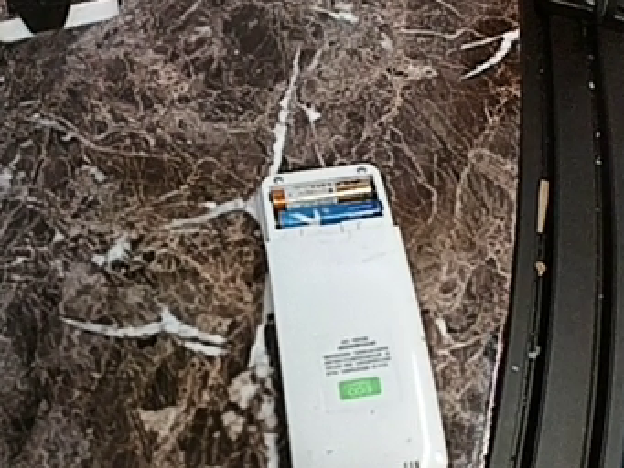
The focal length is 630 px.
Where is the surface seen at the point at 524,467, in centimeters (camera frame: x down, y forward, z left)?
(8.5, 22.0, -8.4)

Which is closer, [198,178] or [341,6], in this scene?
[198,178]

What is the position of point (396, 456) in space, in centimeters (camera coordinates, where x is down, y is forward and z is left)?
(7.5, 20.5, -3.1)

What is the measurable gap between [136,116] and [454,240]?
0.546 feet

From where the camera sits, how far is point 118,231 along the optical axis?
272mm

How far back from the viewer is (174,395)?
0.233m

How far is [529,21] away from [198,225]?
0.752ft

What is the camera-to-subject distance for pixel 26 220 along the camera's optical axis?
276 mm

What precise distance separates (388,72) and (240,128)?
0.275 ft

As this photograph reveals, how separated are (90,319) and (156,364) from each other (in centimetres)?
3.7

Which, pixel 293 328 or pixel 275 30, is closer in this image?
pixel 293 328

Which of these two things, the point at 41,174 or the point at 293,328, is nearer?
the point at 293,328

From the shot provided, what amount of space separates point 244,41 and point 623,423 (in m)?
0.263

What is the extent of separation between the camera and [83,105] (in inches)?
12.28

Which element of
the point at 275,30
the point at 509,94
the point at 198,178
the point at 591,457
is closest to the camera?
the point at 591,457

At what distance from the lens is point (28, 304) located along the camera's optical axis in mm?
253

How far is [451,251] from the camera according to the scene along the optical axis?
266mm

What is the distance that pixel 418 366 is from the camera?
22.2cm

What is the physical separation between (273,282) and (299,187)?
0.047 meters

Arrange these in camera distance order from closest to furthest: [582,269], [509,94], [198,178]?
[582,269] < [198,178] < [509,94]

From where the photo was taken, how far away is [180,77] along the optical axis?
12.59 inches

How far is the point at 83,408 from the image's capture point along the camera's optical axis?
22.9 cm

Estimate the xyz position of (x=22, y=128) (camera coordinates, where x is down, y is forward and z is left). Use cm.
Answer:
(-5.9, 30.5, 15.0)
